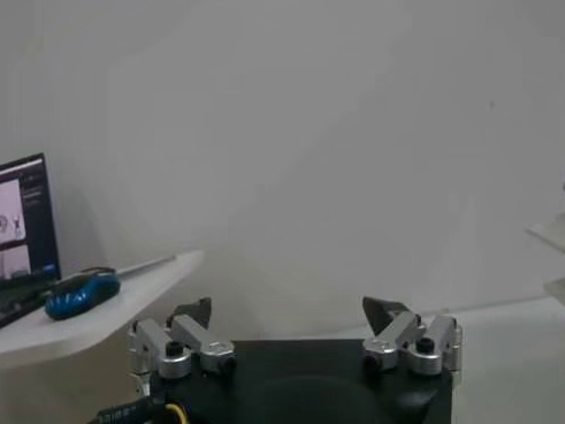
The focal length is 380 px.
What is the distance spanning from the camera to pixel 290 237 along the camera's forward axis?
2.288 feet

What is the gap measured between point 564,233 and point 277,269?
1.533 feet

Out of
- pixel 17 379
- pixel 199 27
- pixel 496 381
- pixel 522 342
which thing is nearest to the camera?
pixel 496 381

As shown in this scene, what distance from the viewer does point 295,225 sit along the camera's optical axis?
69.2 centimetres

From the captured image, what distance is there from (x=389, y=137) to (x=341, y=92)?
111 mm

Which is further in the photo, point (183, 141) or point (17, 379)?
point (17, 379)

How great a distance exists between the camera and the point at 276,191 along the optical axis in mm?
689

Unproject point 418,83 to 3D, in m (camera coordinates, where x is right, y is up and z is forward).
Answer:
(0.218, 0.207, 0.618)

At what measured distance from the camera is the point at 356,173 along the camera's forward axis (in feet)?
2.157

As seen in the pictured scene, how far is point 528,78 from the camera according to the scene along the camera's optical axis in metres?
0.589

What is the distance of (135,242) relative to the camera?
2.504 ft

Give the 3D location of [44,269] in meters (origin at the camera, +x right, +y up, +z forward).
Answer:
(-0.429, -0.102, 0.658)

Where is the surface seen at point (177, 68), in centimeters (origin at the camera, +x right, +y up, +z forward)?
(-19.3, 26.3, 68.9)

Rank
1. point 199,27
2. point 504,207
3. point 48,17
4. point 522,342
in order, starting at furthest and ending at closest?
point 48,17, point 199,27, point 504,207, point 522,342

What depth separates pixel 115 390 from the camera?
797mm

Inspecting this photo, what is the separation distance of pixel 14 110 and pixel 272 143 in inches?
22.01

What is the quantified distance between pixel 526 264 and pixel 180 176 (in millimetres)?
623

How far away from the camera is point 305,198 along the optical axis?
0.681m

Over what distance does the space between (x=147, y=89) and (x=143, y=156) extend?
0.126 meters

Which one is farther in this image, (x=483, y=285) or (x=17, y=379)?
(x=17, y=379)

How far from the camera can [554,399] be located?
404 millimetres

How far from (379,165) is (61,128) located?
631 millimetres

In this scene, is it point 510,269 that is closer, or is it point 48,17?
point 510,269
